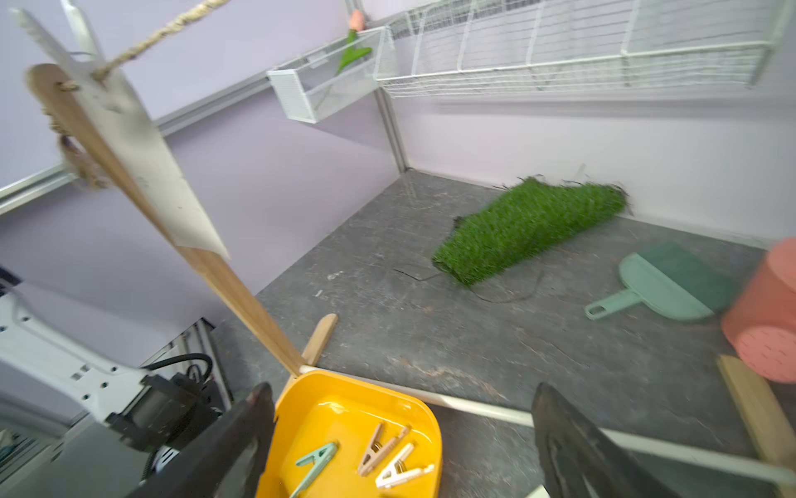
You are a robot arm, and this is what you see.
Forward gap along the tool axis between gripper tips and the white rod at <725, 462>? I need it in m. No need to be exact. Digits only.

0.10

Along the gripper's axis, how far is the teal clothespin at <319, 457> ahead of the jaws? I need it in m. No need to be exact. Digits only.

0.15

Are the gripper fingertips closer than 0.4m to the tan clothespin at <377, 452>? Yes or no?

yes

What left-right shift would put the TCP in line with the white rod at <725, 462>? I need it in m. No need to be exact.

right 0.32

